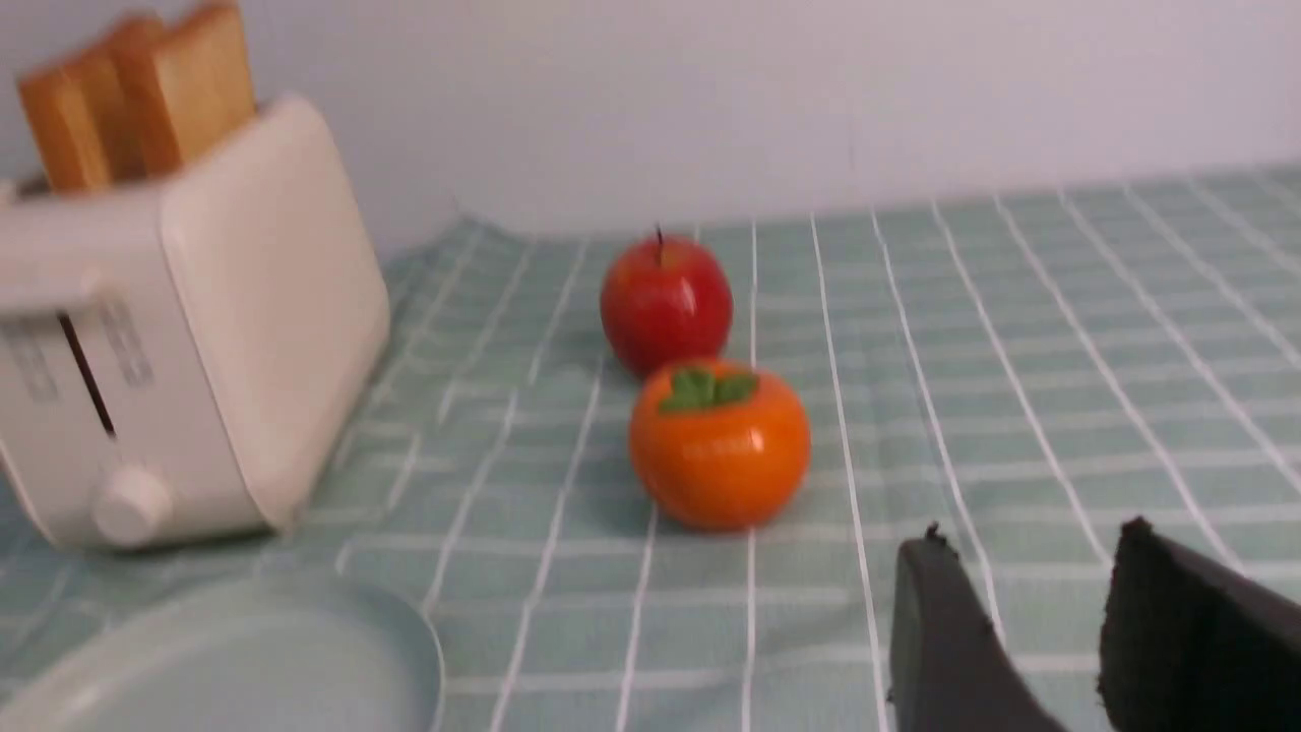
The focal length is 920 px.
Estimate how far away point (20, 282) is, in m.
0.388
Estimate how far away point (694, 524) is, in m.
0.418
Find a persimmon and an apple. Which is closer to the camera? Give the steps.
Persimmon: at (720, 447), depth ≈ 39.6 cm
Apple: at (666, 306), depth ≈ 52.0 cm
Comparison: 39.6 < 52.0
Closer: persimmon
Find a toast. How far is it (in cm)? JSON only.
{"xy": [192, 85], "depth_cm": 45.5}
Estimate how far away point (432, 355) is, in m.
0.638
